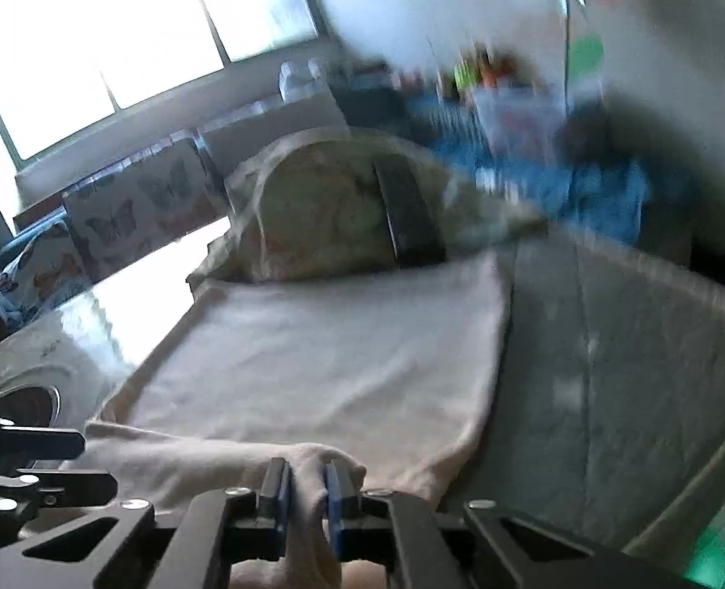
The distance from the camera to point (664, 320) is 26 cm.
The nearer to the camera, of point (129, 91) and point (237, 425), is point (237, 425).
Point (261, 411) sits 28 cm from the camera.
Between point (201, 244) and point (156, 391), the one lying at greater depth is point (201, 244).
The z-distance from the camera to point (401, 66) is 232 cm.
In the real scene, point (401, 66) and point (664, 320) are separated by 241 cm, point to point.
